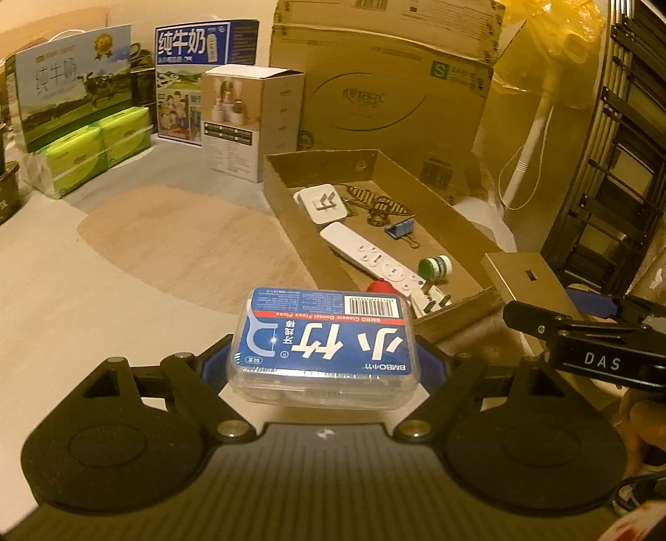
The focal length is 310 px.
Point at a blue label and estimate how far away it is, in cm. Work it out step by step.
Pixel: (294, 329)
Edges: (243, 327), (406, 335)
Apparent size = √((406 - 243)² + (335 - 327)²) = 163 px
Actual size ≈ 6.9 cm
Depth = focal length · actual size / apparent size = 310 · 6.9 / 163 = 13.1 cm
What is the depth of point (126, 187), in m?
0.451
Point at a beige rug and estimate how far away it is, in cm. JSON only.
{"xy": [204, 250], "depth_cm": 36.4}
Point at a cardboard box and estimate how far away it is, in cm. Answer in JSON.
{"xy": [250, 106], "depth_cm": 42.2}
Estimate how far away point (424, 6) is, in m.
0.349
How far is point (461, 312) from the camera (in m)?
0.284
